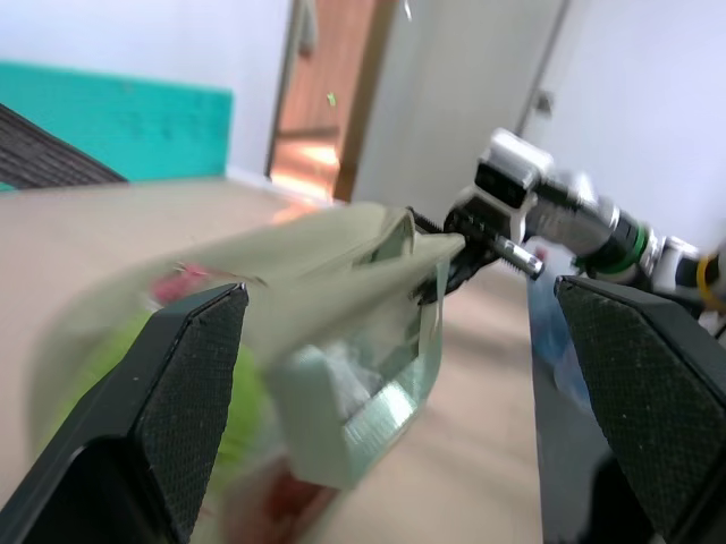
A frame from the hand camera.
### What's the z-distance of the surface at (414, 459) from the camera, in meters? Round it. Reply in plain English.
The camera is separated from the surface at (414, 459) by 0.32 m.

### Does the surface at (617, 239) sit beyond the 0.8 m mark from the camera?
no

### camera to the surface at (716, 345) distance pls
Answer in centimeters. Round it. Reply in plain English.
From where the picture was taken, the surface at (716, 345) is about 7 cm away.

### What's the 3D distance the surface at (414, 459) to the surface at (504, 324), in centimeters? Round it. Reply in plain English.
The estimated distance from the surface at (504, 324) to the surface at (414, 459) is 30 cm.

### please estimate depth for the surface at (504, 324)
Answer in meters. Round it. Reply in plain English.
The distance between the lens and the surface at (504, 324) is 0.57 m.

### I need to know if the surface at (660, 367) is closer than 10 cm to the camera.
yes

